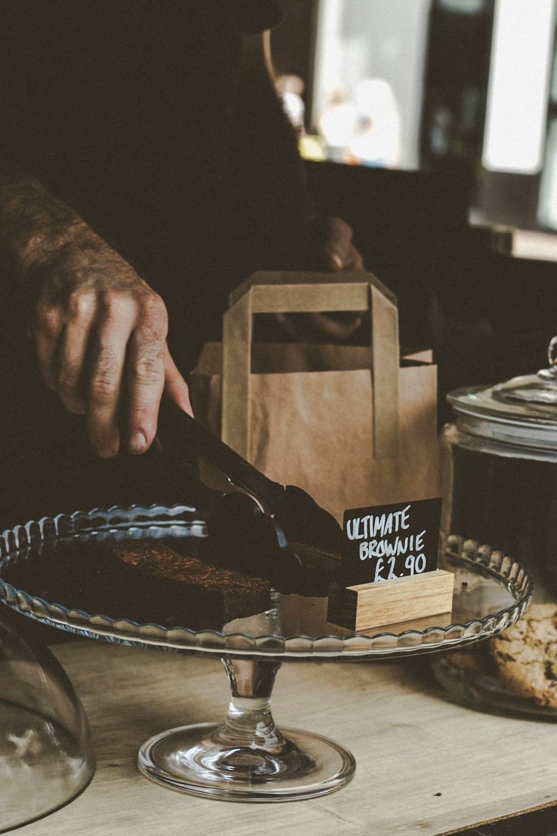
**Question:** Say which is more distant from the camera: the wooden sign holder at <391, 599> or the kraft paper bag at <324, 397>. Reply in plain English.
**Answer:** Looks like the kraft paper bag.

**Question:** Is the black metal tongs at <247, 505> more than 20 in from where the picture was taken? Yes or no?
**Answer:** yes

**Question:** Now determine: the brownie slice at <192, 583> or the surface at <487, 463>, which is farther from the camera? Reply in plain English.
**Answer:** The surface at <487, 463> lies farther out.

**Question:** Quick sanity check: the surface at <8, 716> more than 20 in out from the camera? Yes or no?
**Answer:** yes

